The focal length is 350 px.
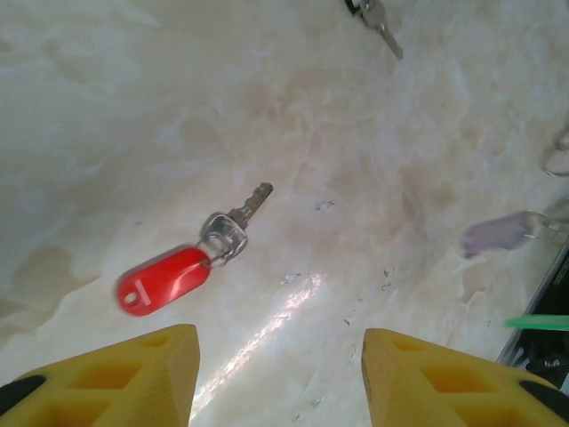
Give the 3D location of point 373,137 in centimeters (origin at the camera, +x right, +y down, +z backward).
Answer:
(6.9, -5.7, -25.4)

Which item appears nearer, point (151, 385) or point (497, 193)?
point (151, 385)

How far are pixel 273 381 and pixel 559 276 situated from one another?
33.4 cm

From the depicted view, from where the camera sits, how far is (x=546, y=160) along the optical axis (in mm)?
365

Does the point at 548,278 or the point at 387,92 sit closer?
the point at 387,92

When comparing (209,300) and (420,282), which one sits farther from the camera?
(420,282)

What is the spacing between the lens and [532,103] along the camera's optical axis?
0.36m

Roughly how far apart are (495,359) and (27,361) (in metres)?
0.34

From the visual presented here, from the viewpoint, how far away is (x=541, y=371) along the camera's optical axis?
1.078 ft

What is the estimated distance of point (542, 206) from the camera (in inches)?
14.03

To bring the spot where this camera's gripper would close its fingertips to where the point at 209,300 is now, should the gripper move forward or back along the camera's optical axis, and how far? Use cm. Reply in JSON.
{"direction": "forward", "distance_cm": 9.8}

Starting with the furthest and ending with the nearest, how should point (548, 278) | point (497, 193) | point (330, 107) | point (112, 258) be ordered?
point (548, 278)
point (497, 193)
point (330, 107)
point (112, 258)

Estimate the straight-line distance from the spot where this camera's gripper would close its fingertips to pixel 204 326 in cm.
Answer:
10.7

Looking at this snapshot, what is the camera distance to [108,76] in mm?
174

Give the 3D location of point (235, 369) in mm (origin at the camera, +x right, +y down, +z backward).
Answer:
(-24, 86, -196)

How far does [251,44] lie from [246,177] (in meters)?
0.08

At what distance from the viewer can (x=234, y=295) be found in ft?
0.65

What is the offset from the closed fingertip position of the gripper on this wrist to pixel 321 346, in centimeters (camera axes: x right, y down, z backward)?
(2.7, 4.9, -12.9)

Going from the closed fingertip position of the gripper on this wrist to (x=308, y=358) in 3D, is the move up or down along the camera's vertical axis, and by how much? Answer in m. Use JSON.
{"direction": "down", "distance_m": 0.055}

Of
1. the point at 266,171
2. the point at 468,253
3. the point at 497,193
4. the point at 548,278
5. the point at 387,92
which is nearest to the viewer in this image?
the point at 266,171

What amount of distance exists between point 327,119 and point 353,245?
8.7 centimetres

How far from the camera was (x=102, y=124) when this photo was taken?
0.564 ft

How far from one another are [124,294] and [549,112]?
1.471ft

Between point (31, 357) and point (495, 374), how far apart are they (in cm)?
17.7

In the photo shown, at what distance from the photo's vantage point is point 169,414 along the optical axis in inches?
2.87

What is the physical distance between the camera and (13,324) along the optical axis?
0.15m

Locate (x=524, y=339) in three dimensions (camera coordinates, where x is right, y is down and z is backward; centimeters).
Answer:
(23.1, 11.6, -32.5)
